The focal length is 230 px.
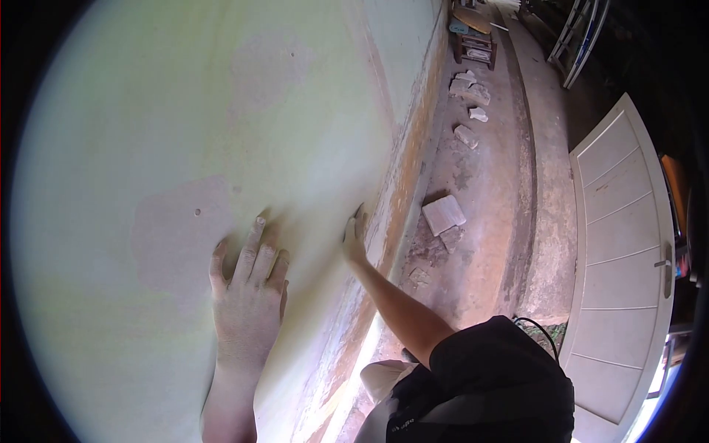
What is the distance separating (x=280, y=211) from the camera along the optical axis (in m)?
0.302

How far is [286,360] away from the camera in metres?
0.434

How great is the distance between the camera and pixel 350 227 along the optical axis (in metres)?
0.545

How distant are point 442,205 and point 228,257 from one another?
1.320m

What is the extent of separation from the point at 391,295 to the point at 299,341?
0.244 meters

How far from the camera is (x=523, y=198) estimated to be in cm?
137.0

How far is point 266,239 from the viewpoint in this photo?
0.266 m

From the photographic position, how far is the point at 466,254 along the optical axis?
1.313 m

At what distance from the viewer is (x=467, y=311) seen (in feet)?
4.045

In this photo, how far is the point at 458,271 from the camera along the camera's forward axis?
1.301 metres

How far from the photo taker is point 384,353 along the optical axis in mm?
1274

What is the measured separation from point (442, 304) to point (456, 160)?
40.28 inches

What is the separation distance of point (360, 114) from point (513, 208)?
1.420m

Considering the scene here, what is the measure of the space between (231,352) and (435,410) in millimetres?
268

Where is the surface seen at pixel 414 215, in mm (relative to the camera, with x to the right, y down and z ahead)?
(365, -90, 1467)

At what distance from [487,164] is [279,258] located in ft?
5.512

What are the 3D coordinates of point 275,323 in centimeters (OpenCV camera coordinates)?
(-9.9, 11.2, 23.9)

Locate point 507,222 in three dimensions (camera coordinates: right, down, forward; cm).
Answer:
(101.2, -4.0, 130.8)
